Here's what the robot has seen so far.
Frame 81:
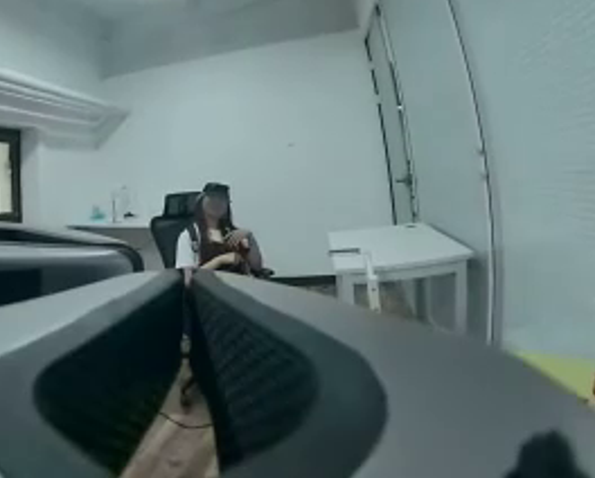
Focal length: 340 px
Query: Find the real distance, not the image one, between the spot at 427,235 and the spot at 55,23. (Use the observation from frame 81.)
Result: 12.4 feet
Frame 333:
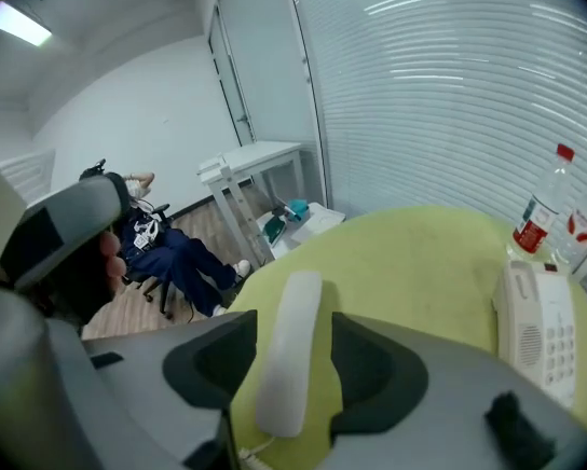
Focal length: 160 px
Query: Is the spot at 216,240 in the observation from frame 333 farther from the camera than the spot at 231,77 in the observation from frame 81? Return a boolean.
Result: False
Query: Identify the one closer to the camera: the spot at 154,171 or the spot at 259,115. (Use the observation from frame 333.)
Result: The spot at 259,115
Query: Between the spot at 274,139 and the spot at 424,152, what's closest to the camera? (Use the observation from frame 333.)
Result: The spot at 424,152
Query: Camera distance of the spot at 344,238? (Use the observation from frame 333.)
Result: 1.1 feet
